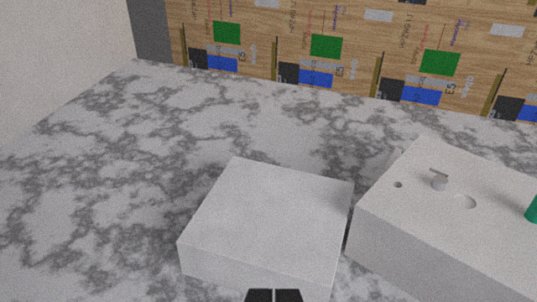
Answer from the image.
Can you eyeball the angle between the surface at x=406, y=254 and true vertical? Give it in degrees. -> Roughly 0 deg
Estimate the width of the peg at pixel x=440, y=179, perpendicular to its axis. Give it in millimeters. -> Roughly 15 mm
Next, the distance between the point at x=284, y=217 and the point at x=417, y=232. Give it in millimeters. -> Roughly 129 mm
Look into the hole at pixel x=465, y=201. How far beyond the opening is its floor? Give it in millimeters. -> Roughly 3 mm
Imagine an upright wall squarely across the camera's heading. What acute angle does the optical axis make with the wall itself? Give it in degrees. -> Roughly 53 deg
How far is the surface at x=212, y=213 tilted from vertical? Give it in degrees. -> Roughly 90 deg
